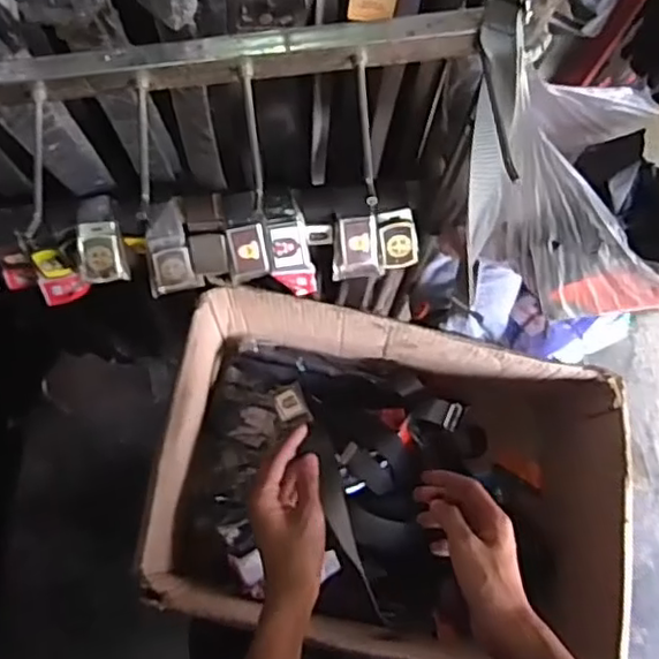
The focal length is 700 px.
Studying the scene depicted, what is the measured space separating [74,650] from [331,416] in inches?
34.50

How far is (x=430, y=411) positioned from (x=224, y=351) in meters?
0.31

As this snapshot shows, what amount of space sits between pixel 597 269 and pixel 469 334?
10.25 inches

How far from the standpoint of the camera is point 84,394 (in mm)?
1453

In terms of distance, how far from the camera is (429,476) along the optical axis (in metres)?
0.67

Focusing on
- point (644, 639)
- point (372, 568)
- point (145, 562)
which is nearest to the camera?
point (145, 562)

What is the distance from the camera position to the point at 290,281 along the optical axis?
73.6 centimetres

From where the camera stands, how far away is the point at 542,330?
1430mm

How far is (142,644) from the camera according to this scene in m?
1.55

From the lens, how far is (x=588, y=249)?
0.57 meters

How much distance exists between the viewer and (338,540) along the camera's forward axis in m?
0.73

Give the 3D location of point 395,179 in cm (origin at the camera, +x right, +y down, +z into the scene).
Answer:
(6.6, -15.6, 71.5)

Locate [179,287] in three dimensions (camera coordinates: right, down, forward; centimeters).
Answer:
(-16.1, -4.6, 73.0)

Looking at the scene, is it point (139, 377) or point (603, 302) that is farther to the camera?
point (139, 377)

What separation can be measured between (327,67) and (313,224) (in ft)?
0.92

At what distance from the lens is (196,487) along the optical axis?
1.01 m

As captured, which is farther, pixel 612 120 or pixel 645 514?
pixel 645 514

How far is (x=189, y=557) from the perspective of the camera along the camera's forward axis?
992 mm

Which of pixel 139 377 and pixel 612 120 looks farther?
pixel 139 377

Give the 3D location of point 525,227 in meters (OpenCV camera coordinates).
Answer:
(0.163, -0.088, 0.597)

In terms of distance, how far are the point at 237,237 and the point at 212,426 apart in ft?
1.33

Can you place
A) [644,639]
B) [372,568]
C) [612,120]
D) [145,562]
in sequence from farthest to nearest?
[644,639] > [372,568] > [145,562] > [612,120]

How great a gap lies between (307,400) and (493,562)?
45.9 cm
